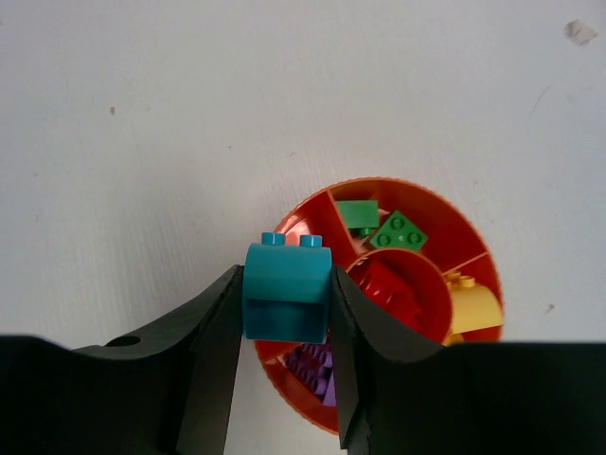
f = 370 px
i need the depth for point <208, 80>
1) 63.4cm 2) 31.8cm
2
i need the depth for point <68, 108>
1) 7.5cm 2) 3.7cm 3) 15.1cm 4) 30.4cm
4
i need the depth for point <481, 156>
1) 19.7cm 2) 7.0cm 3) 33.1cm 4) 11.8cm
3
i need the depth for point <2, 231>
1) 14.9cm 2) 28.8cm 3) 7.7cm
2
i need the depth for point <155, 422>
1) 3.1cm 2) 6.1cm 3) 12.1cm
2
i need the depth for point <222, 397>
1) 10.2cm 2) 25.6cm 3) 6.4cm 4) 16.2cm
1
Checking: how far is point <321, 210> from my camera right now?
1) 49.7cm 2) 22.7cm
2
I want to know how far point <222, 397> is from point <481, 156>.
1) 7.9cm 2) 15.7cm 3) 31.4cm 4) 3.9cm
3
